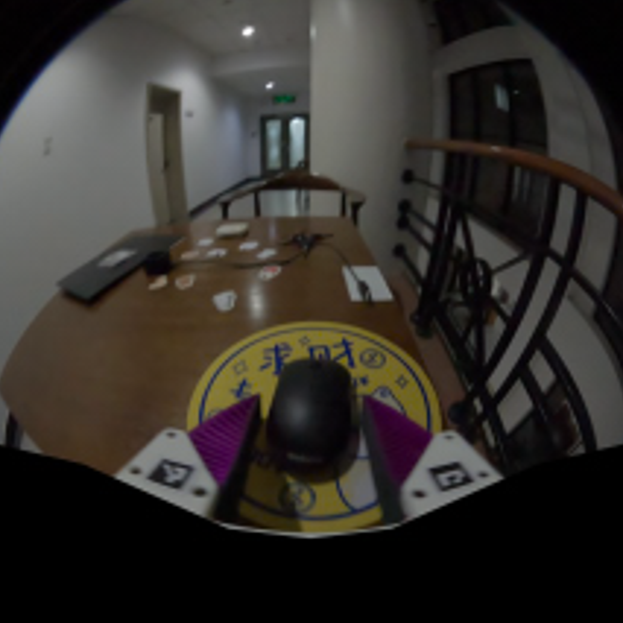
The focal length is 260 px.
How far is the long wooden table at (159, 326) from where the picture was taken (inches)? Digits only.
16.4

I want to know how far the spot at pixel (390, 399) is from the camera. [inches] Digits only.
12.3

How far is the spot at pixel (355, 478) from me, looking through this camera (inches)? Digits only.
8.9

